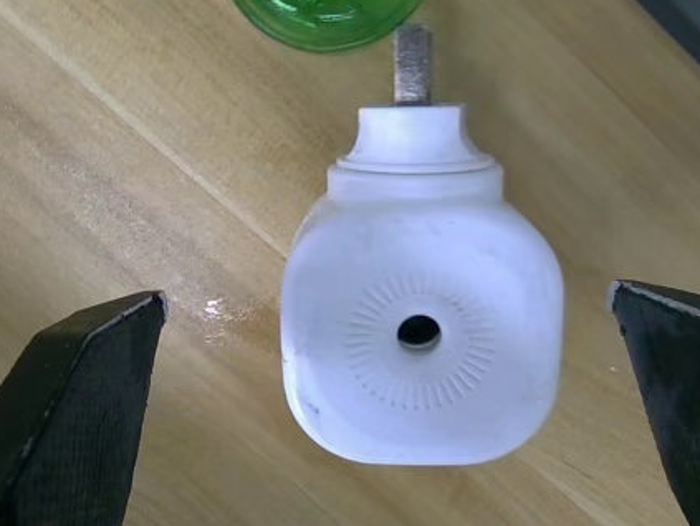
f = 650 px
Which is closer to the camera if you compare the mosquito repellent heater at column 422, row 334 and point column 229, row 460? The mosquito repellent heater at column 422, row 334 is the nearer one.
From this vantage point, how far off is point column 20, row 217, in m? Depth: 0.150 m.
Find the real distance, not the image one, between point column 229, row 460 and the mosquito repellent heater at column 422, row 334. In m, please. They're about 0.078 m apart.
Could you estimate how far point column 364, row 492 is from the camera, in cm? Approximately 16.6 cm.
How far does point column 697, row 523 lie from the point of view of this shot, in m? Maybe 0.082 m.
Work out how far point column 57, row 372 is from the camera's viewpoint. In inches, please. 2.8 in.
